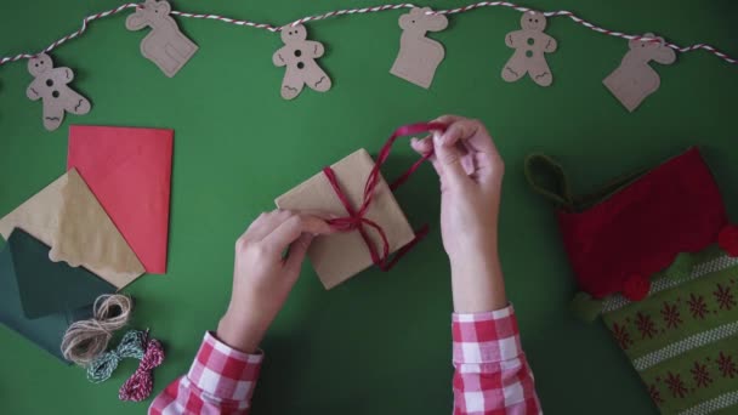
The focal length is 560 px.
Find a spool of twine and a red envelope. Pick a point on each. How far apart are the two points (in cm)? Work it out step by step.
Spool of twine: at (96, 329), depth: about 59.1 cm
Red envelope: at (129, 183), depth: about 60.8 cm
Difference in the image plane: about 15.6 cm
Depth difference = 60.8 - 59.1 = 1.7 cm
Total distance = sqrt(difference in the image plane^2 + depth difference^2) = sqrt(15.6^2 + 1.7^2) = 15.7 cm
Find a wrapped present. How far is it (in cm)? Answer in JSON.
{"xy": [357, 212], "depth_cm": 53.1}
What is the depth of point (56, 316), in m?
0.61
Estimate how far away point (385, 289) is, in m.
0.59
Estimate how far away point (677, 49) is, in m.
0.61
